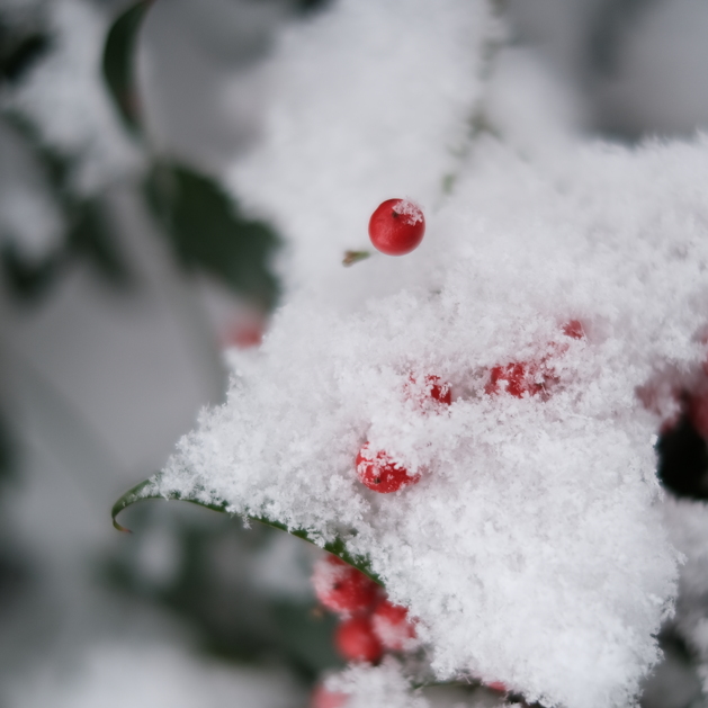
Q: How far into the scene is the snow-covered leaf near 158,492, counting from the camera?
A: around 97 mm
